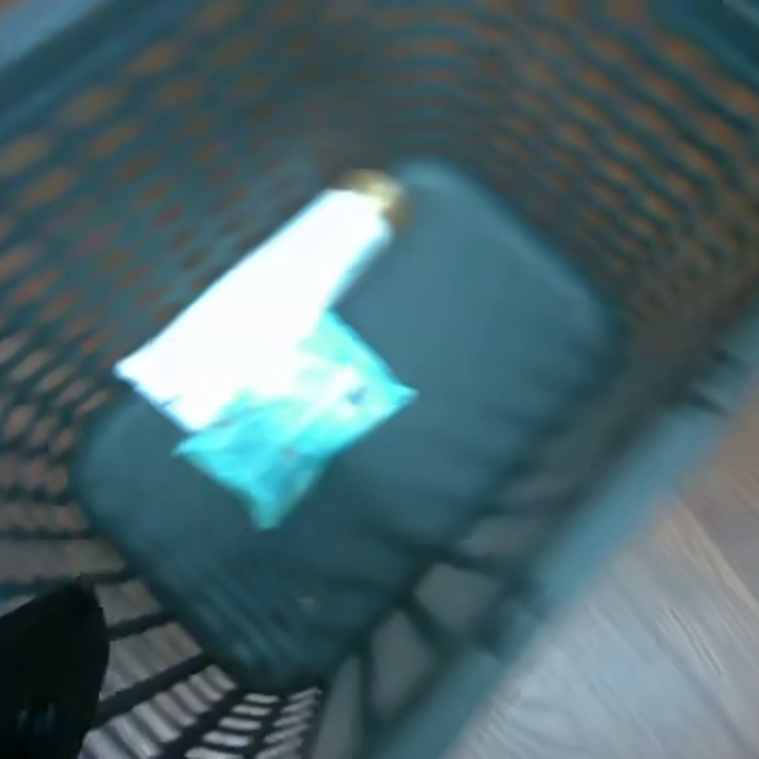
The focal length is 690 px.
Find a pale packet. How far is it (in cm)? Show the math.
Position in the image: (298, 420)
Endpoints: (227, 485), (372, 350)
Size in the image = √((372 − 227)² + (485 − 350)²) = 198 px
True size ≈ 13.3 cm
Depth = focal length × true size / size in the image = 690 × 13.3 / 198 = 46.3 cm
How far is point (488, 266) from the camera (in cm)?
51.1
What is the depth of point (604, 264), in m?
0.507
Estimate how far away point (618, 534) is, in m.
0.210
